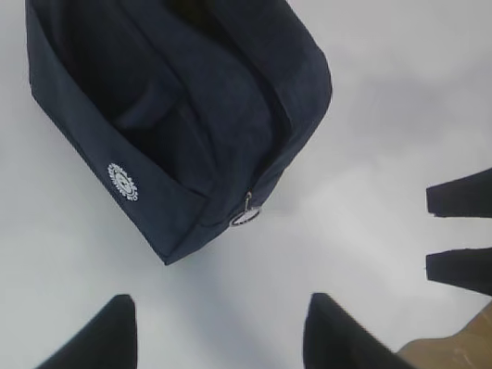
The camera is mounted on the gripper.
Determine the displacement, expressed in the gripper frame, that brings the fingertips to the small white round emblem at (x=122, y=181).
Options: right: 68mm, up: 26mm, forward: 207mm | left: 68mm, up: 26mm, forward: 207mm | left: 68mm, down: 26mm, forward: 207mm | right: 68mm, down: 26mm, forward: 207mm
left: 68mm, down: 26mm, forward: 207mm
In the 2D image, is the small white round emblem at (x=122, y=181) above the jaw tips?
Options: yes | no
yes
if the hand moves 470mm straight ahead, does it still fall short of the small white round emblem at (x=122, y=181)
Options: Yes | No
No
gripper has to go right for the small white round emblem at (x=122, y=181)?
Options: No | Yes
No
